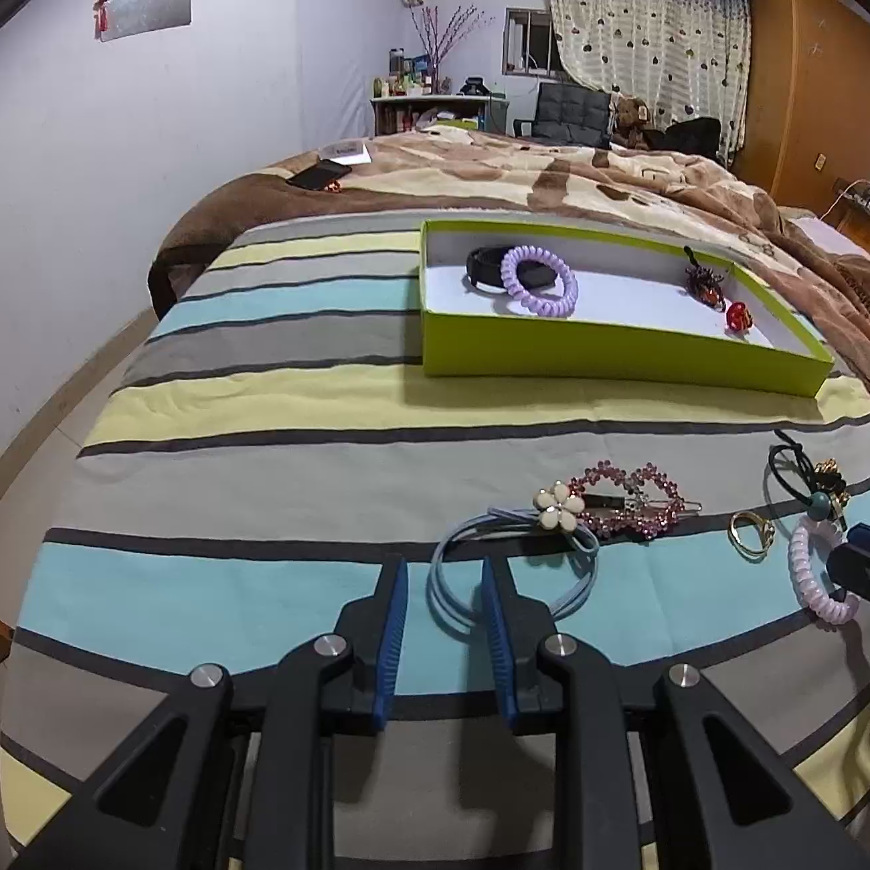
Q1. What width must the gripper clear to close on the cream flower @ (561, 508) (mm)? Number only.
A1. 17

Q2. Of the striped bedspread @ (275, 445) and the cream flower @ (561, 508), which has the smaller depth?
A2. cream flower

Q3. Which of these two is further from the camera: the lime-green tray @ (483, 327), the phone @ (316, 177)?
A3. phone

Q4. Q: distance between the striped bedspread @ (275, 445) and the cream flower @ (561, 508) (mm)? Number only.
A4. 114

